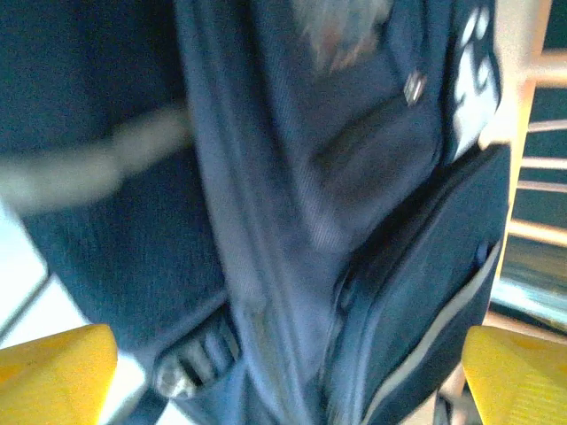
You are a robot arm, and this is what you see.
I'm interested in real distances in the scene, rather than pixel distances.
Quick check: how far is point x=75, y=127 from point x=522, y=200?
694 millimeters
Is point x=381, y=71 more than 90 millimeters from where the picture was taken?
Yes
what depth is point x=522, y=200 at
604 millimeters
Tell me the distance between the camera and point x=72, y=49.
99 millimeters
Which of point x=190, y=325 and point x=75, y=127 is the camera farther from?
Point x=190, y=325
How far away does point x=446, y=13 sit from the point where this was shot?
197 millimeters
what is distance of point x=314, y=53 to the camera
129 millimeters
